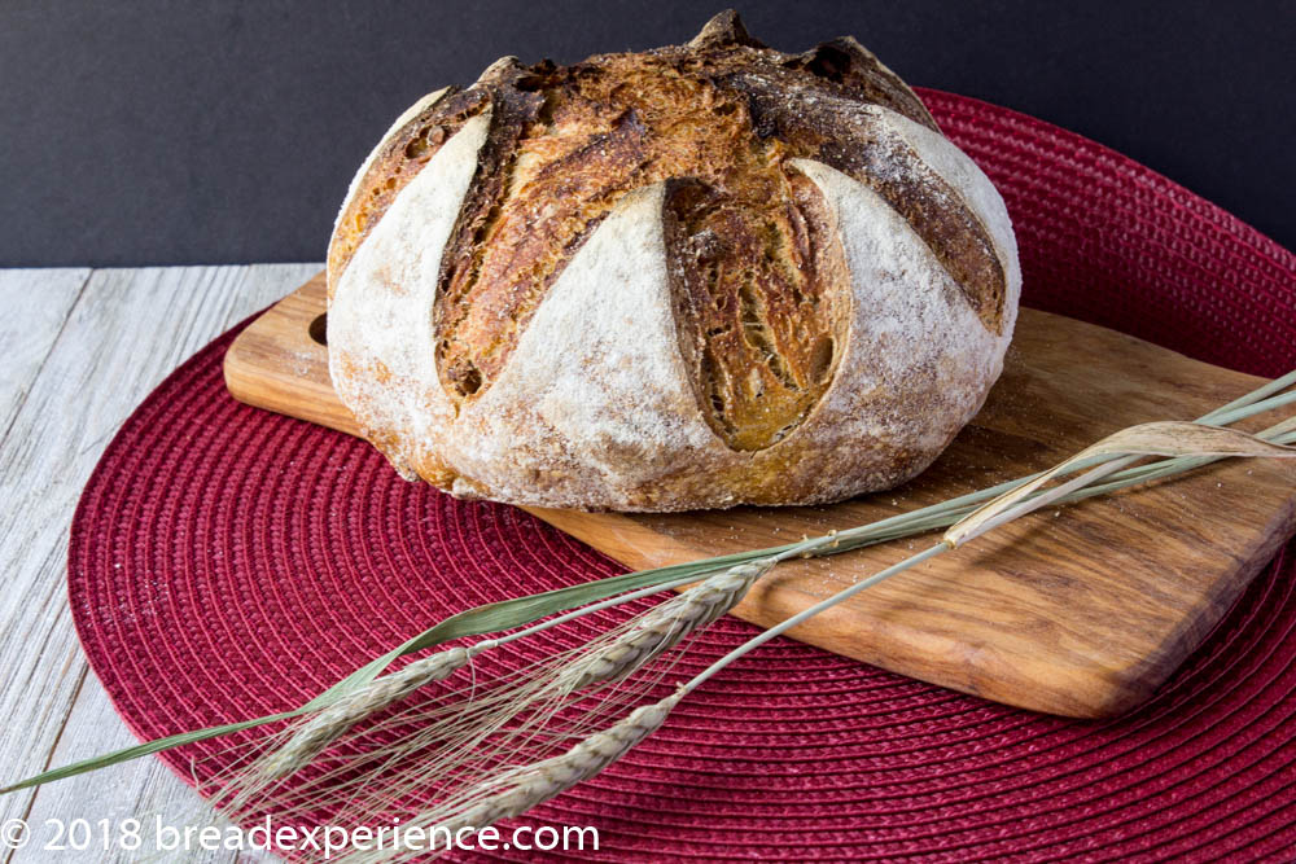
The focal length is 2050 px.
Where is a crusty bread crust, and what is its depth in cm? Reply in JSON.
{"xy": [670, 279], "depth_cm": 62.9}
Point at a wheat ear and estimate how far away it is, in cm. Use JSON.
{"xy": [360, 709], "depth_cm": 56.6}
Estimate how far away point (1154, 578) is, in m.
0.630
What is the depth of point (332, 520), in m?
0.708
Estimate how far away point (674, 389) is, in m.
0.628
